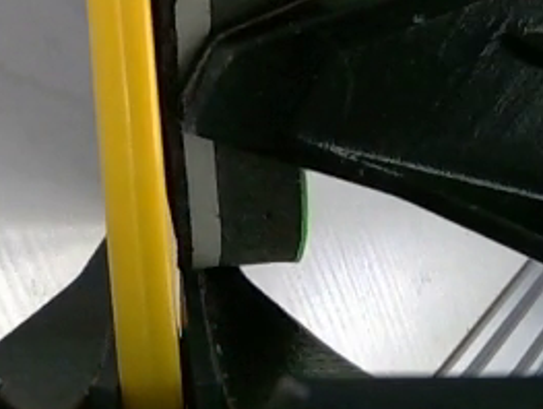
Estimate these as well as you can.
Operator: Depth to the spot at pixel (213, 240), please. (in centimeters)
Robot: Maybe 10.4 cm.
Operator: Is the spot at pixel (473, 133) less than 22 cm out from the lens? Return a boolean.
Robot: True
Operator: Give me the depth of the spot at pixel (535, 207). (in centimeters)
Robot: It's 10.2 cm away.
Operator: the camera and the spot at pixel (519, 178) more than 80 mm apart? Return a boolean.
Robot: True
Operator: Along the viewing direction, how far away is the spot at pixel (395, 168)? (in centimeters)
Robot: I'd say 9.6 cm.
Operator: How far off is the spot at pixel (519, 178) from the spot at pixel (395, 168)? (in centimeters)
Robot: roughly 1.5 cm
